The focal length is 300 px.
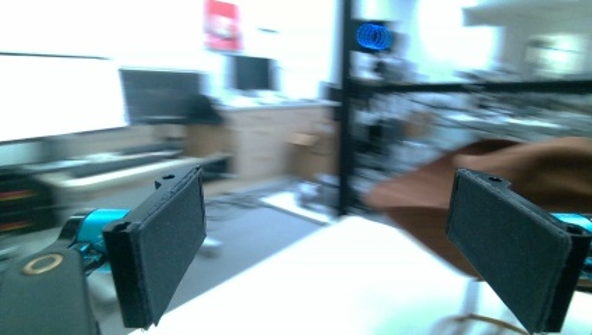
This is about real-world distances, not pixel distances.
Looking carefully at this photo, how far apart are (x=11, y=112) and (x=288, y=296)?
1484 millimetres

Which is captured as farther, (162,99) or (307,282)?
(162,99)

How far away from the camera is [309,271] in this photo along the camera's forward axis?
611 mm

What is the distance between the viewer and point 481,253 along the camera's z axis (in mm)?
87

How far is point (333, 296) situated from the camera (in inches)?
21.00

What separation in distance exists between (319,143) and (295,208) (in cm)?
94.0

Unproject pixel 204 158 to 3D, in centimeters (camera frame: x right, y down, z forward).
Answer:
(-49.7, -5.0, 164.5)

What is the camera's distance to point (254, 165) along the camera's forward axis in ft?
10.900

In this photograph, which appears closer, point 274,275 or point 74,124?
point 274,275

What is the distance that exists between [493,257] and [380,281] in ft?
1.767

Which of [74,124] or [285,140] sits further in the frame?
[285,140]

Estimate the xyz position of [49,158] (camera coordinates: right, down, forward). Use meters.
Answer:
(-1.215, -0.046, 1.480)

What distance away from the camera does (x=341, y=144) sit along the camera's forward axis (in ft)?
5.122

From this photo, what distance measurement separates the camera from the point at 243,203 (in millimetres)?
2933

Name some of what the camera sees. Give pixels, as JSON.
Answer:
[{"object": "blurred hat", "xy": [545, 159]}]

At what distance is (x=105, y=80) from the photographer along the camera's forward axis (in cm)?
155.2

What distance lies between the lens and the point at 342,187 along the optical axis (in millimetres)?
1617

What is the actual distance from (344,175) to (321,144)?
1.692 m
